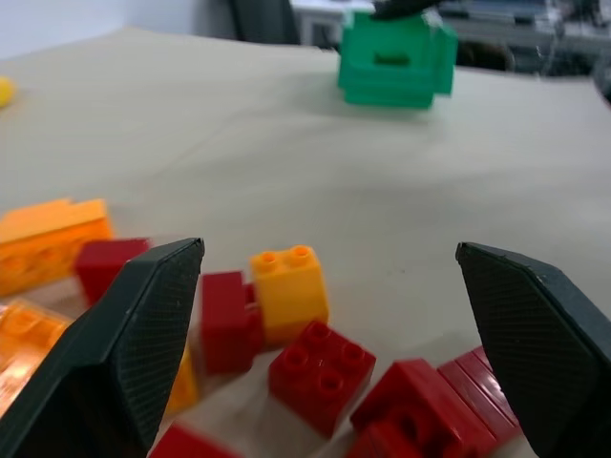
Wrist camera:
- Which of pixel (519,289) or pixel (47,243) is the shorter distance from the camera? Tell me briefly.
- Pixel (519,289), it seems.
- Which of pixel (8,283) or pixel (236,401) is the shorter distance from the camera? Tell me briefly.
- Pixel (236,401), it seems.
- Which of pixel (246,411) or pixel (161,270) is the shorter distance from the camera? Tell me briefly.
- Pixel (161,270), it seems.
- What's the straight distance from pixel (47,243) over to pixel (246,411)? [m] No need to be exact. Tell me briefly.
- Just about 0.13 m.
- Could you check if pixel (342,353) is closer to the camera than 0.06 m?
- nope
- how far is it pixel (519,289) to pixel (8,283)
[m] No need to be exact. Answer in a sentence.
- It's about 0.23 m.
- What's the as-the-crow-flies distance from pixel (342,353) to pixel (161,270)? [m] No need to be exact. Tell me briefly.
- Around 0.09 m.
